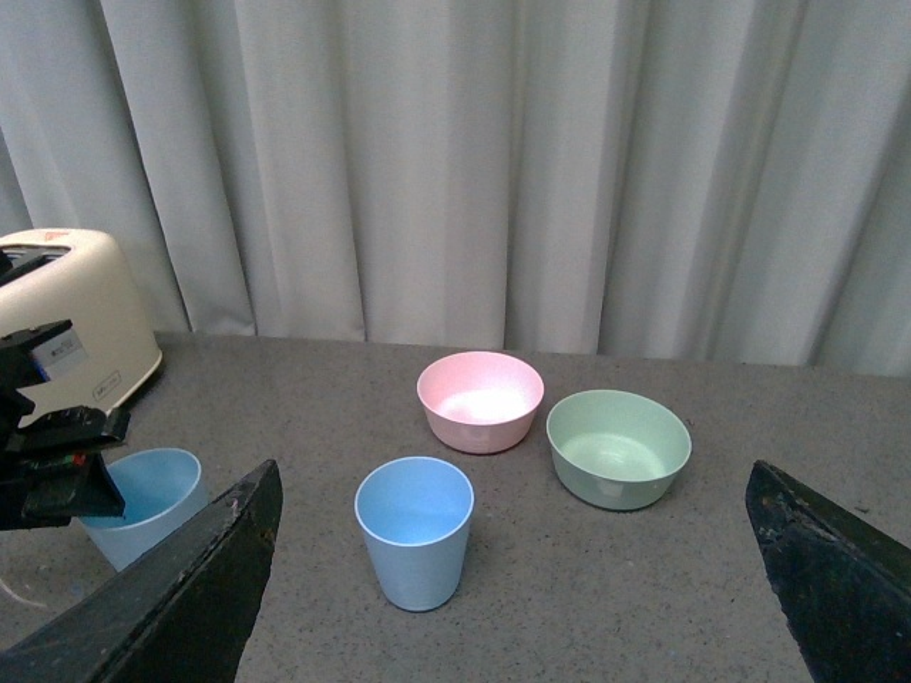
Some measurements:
[request] how far is the cup @ (416, 501) away from the gripper tips
Round it.
[reply] The straight-line distance between the gripper tips and the cup @ (416, 501) is 13 in.
